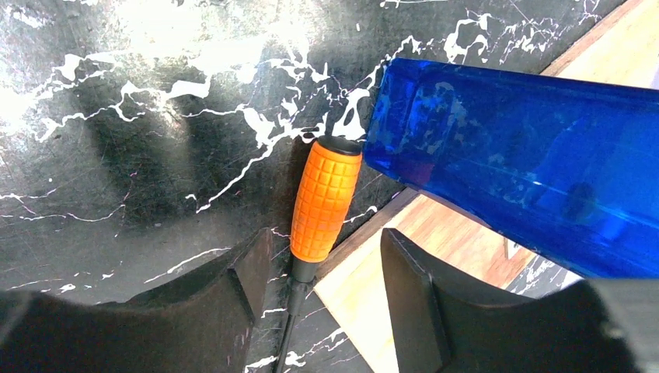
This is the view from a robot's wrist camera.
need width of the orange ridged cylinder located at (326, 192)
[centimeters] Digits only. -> 2.5
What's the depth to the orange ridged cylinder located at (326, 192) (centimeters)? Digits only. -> 15.7
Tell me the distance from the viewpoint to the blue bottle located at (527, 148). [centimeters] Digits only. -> 12.0
